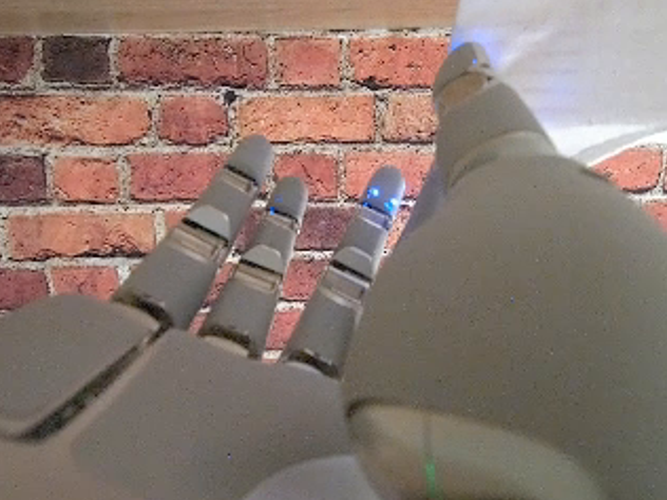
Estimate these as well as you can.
Prompt: does the camera sit more than 0.27 m from point (296, 95)
Response: yes

Prompt: Is point (7, 281) nearer than 0.32 m to the camera or not?
Response: no

Prompt: Tell me the distance from the camera to point (351, 77). Reply in plain English.
Response: The depth is 0.628 m.

Prompt: What's the range from the camera to point (30, 167)? Reply in plain English.
Response: 0.622 m, roughly.

